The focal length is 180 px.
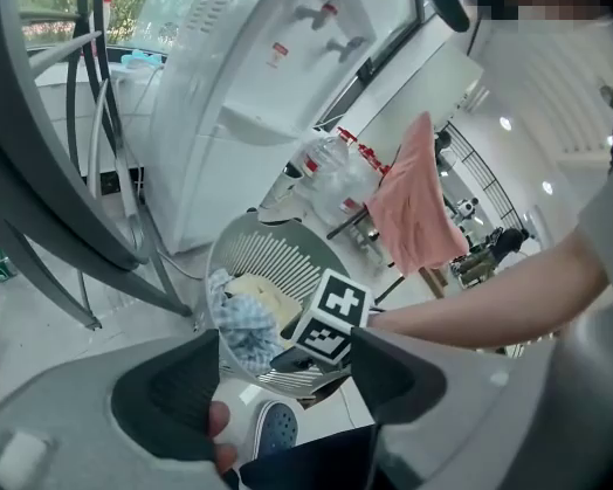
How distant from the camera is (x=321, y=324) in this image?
17.5 cm

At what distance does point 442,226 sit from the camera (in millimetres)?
707

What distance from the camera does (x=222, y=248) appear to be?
33.1 cm

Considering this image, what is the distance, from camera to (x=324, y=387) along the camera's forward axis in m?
0.256

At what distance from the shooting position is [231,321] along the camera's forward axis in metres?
0.284

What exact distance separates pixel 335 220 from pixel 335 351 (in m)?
0.984

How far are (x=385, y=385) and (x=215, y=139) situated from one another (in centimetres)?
34.1

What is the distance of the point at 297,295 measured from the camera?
44.9 centimetres

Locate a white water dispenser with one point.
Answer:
(259,63)

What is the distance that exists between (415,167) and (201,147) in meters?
0.856

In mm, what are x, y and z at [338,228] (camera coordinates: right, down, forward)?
(192, -98, 1045)

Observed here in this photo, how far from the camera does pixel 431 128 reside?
0.625 m

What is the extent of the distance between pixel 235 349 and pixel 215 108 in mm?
445

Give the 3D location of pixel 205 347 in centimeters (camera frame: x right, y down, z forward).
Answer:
(-4.4, 4.6, 6.4)

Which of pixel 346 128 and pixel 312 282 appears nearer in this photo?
pixel 312 282

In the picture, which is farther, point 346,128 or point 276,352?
point 346,128

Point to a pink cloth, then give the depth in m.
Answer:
(415, 199), 0.755 m

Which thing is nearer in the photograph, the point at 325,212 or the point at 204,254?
the point at 204,254

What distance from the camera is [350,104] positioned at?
131.5 cm
